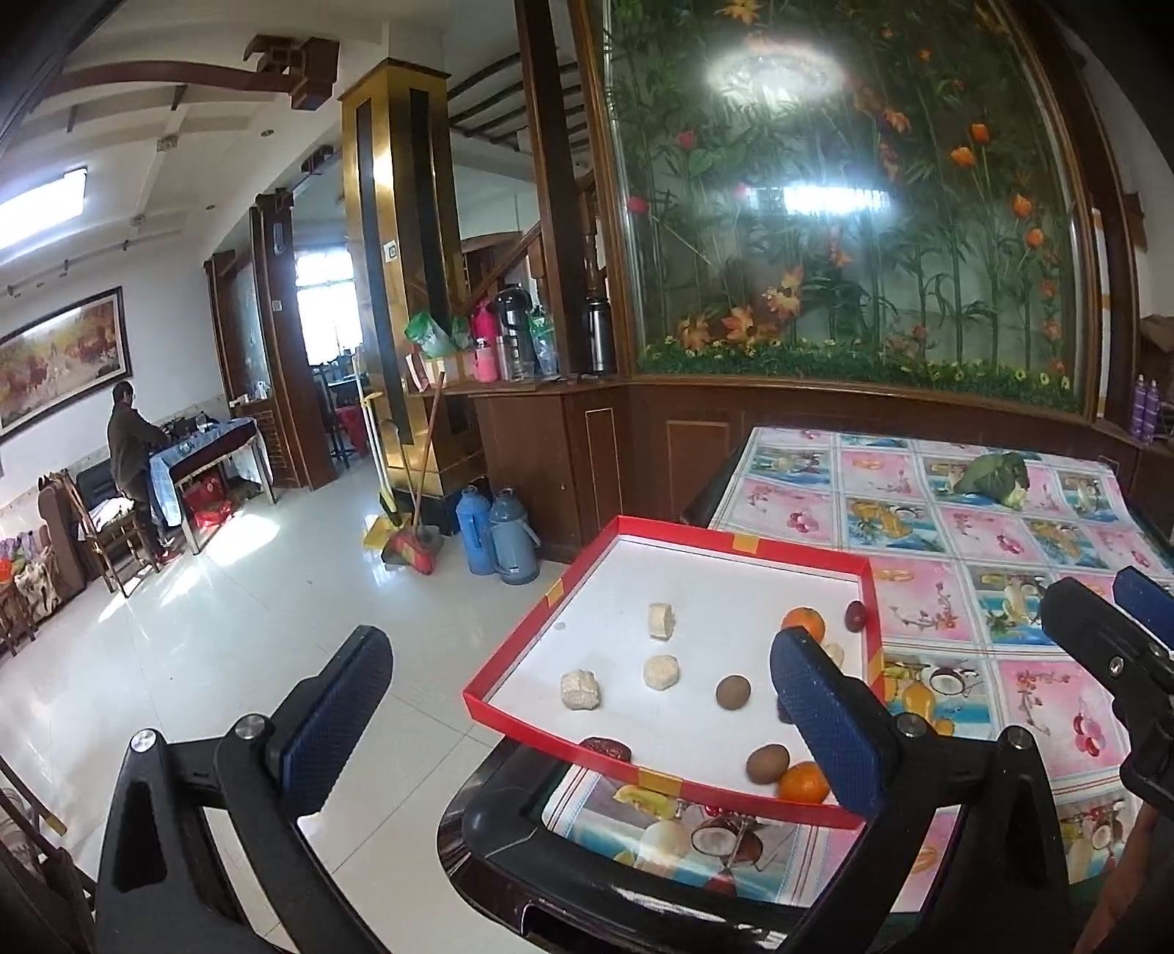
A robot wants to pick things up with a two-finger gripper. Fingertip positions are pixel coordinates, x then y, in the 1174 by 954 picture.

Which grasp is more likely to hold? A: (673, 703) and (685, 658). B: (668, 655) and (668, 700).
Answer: B

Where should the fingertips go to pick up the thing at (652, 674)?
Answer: [[619, 691], [699, 662]]

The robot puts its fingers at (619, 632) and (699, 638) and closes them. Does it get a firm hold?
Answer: Yes

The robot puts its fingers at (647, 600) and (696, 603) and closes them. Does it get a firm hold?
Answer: No

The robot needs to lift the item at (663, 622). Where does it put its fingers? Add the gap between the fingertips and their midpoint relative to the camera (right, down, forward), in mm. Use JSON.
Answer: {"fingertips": [[636, 623], [685, 632]], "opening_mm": 40, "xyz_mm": [61, 102, 341]}

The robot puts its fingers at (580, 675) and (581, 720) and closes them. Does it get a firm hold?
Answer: Yes

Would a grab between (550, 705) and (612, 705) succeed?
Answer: Yes

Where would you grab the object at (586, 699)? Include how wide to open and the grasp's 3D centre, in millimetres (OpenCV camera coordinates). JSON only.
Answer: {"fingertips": [[553, 696], [608, 702]], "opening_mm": 38, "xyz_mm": [-1, 136, 283]}

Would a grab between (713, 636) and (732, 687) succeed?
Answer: No

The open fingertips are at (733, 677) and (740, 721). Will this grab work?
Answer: Yes

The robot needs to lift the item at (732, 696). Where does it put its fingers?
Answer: [[705, 696], [758, 701]]

